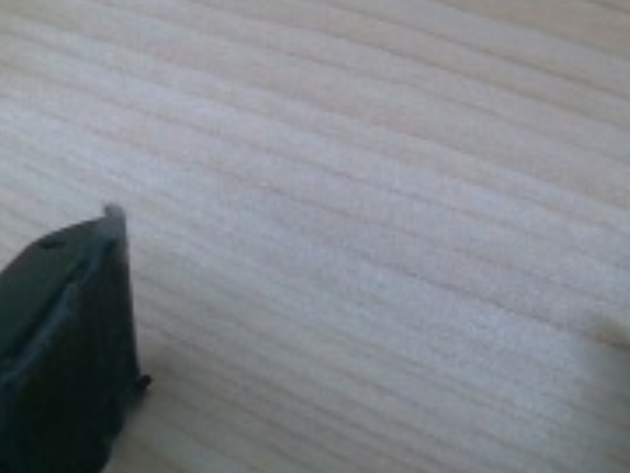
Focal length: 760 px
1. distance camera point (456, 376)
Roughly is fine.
The depth is 11 cm.
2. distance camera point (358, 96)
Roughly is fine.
The depth is 13 cm.
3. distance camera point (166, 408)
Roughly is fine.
The depth is 10 cm.
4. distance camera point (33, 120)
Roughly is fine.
The depth is 13 cm.
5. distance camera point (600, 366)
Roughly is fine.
The depth is 11 cm.
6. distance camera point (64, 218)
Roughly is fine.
The depth is 12 cm.
